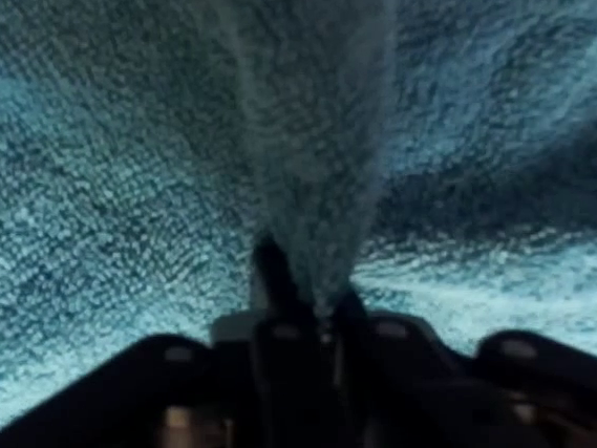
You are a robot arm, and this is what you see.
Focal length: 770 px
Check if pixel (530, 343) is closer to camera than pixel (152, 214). Yep.
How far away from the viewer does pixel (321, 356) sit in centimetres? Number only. 12.1
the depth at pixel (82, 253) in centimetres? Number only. 16.0
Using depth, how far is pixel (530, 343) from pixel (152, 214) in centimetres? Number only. 7.6
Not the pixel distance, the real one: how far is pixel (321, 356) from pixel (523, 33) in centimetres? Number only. 8.3
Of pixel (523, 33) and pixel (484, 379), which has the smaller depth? pixel (484, 379)
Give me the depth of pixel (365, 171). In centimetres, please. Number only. 15.6
